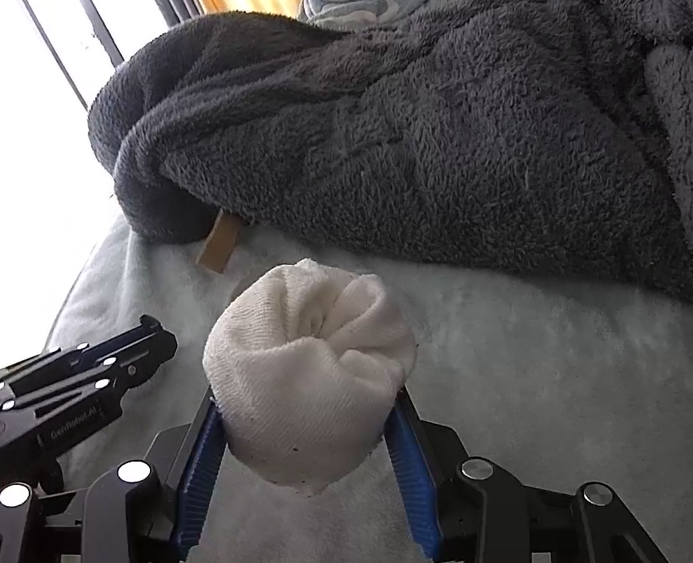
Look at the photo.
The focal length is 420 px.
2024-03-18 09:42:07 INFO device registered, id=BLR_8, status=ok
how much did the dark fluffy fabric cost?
i can't tell its price from a photo.

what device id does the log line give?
the device id in the log is BLR_8.

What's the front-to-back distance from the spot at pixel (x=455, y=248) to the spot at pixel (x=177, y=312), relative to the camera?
0.051 meters.

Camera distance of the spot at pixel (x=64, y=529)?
0.056 meters.

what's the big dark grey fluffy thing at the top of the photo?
it looks like a thick, fuzzy blanket lying in a heap.

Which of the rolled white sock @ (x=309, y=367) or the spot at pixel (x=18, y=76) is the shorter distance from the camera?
The rolled white sock @ (x=309, y=367).

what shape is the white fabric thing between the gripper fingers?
it's roughly round, like a bunched-up ball.

